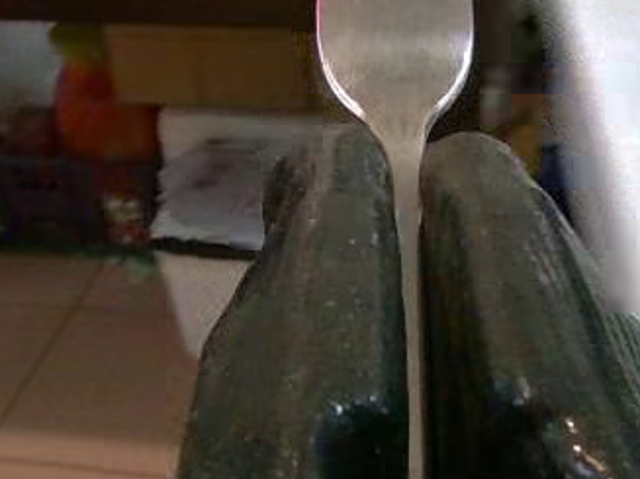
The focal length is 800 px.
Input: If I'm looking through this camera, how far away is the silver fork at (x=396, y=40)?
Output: About 11.4 cm.
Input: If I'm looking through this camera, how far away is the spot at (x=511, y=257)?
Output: About 6.7 cm.
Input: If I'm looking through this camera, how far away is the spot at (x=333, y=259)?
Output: About 6.8 cm.
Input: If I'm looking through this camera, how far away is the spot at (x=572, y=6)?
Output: About 38.9 cm.
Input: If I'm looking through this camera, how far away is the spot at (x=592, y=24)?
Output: About 36.2 cm.
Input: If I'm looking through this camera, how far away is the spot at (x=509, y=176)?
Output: About 7.9 cm.
